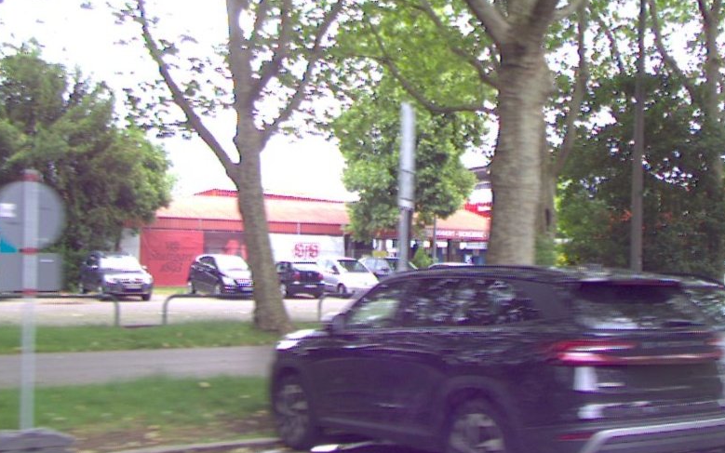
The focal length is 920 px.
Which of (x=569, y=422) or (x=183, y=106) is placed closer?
(x=569, y=422)

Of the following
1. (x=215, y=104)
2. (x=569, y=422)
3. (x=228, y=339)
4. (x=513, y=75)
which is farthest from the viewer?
(x=215, y=104)

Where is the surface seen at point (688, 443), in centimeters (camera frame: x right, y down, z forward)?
(224, 143, 628)

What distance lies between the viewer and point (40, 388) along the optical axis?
10551 millimetres

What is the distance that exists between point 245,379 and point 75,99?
27.8 m

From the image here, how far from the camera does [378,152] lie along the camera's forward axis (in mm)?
43516

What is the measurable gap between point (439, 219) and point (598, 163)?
27597mm

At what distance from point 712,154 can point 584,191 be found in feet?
13.1

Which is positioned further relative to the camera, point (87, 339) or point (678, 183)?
point (678, 183)

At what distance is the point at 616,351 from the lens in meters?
5.90

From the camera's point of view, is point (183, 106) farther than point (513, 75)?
Yes

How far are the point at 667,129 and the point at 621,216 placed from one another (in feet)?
8.57

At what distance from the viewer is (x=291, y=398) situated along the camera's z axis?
8725 millimetres

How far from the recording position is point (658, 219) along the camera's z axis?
2433 cm

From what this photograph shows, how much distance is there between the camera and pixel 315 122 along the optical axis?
1084 inches

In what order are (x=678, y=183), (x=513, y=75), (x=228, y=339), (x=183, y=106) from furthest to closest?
(x=678, y=183), (x=183, y=106), (x=228, y=339), (x=513, y=75)

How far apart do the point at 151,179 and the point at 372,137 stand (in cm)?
1078

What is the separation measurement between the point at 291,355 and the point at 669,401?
383 cm

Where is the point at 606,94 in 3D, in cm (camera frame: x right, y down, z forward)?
(716, -372, 2721)

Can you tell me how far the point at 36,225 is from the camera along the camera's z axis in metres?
8.31

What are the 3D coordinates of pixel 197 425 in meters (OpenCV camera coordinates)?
(-1.72, 1.99, 9.47)

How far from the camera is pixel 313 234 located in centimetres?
4530

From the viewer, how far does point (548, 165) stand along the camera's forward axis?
23.1 m
